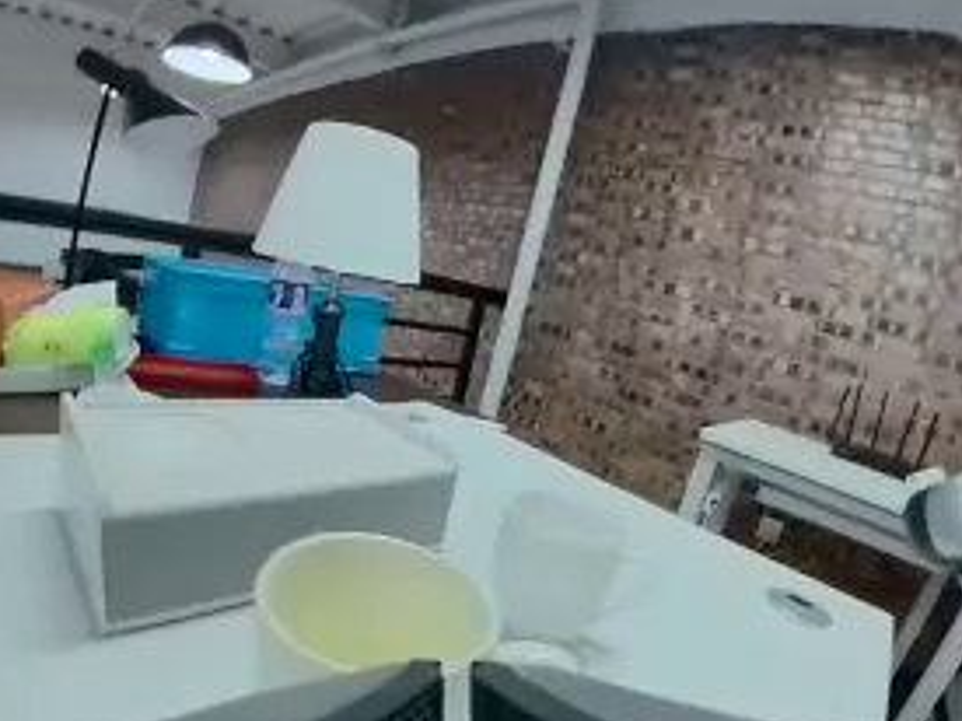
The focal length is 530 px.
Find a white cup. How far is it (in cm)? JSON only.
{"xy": [561, 551], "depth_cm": 28.3}
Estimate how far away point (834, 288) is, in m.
1.673
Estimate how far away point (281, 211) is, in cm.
58.5
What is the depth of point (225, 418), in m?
0.354
